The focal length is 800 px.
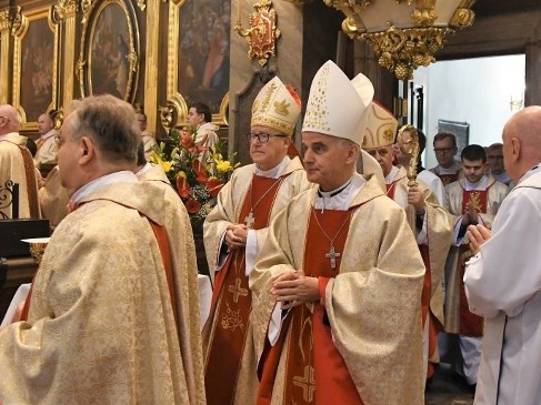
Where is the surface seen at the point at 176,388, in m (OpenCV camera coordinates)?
(-0.29, 0.57, 2.49)

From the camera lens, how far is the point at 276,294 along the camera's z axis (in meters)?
3.18

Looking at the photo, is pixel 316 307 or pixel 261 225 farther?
pixel 261 225

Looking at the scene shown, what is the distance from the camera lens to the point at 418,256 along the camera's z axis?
316 cm

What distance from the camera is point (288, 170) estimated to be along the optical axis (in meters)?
4.59

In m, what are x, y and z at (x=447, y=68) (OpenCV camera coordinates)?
(2.34, -1.78, 10.55)

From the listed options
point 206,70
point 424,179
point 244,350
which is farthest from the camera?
point 206,70

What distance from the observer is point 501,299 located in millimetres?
2788

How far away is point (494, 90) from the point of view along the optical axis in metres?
10.7

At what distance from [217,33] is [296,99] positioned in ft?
15.6

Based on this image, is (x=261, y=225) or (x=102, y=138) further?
(x=261, y=225)

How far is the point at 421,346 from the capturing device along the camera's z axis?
10.7 ft

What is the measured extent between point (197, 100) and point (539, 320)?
698 centimetres

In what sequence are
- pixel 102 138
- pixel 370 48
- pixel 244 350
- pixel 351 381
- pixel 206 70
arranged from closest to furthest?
pixel 102 138 < pixel 351 381 < pixel 244 350 < pixel 370 48 < pixel 206 70

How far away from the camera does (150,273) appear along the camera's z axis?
7.88 ft

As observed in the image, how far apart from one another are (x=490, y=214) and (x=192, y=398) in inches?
166

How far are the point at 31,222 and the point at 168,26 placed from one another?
16.4 feet

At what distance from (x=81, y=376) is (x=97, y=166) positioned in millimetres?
613

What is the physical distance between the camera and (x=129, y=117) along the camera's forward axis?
95.5 inches

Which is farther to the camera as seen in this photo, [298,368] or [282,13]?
[282,13]

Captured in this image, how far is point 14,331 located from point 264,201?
7.77 ft

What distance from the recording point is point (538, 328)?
9.21 feet

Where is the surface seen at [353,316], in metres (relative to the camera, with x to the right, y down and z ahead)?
(0.32, 0.44, 3.12)
